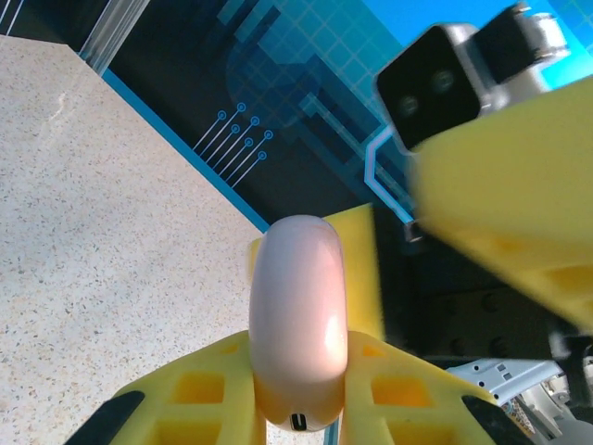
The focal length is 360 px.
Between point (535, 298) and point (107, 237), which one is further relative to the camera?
point (107, 237)

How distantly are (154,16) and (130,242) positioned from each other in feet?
1.549

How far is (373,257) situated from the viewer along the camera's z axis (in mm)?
146

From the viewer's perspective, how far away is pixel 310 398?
7.0 cm

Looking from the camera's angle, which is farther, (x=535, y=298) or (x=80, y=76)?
(x=80, y=76)

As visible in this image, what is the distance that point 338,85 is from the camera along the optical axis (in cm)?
65.0

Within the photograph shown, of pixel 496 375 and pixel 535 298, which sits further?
pixel 496 375

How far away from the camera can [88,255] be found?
381mm

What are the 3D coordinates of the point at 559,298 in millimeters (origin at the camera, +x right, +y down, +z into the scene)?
(48, 14, 65)

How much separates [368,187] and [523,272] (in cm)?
65.4

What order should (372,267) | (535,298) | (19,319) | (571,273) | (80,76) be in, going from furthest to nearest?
1. (80,76)
2. (19,319)
3. (372,267)
4. (535,298)
5. (571,273)

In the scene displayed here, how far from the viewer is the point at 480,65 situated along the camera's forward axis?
5.28 inches

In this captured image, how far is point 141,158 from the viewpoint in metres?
0.571

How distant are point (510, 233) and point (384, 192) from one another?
0.665 meters

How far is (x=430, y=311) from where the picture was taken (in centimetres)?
14.5

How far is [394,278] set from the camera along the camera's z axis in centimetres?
15.0

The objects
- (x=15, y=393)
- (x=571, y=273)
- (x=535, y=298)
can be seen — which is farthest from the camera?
(x=15, y=393)

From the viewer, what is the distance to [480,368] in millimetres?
425

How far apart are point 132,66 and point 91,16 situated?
10.1cm

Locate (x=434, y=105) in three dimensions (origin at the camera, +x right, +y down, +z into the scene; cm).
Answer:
(5.7, -4.8, 14.8)

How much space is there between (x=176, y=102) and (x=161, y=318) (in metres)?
0.478

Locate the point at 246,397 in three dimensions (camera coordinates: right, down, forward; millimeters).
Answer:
(-9, 31, 64)

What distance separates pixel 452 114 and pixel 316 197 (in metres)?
0.584
